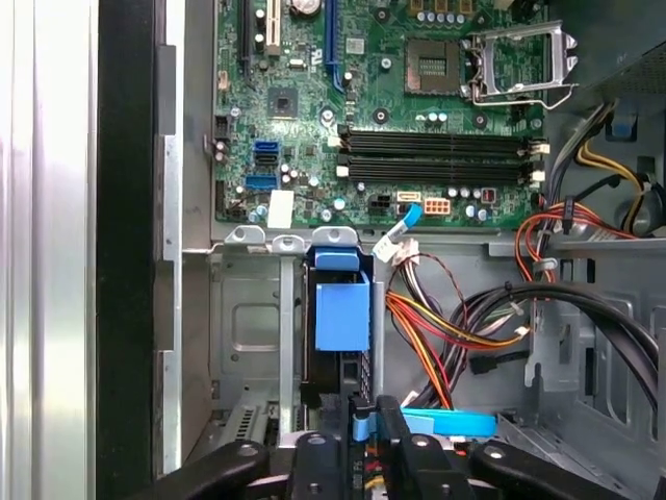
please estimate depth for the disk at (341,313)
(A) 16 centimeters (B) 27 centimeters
(A)
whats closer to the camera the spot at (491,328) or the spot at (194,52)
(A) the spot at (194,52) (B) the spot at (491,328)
(A)
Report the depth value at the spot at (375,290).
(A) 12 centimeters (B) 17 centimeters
(B)
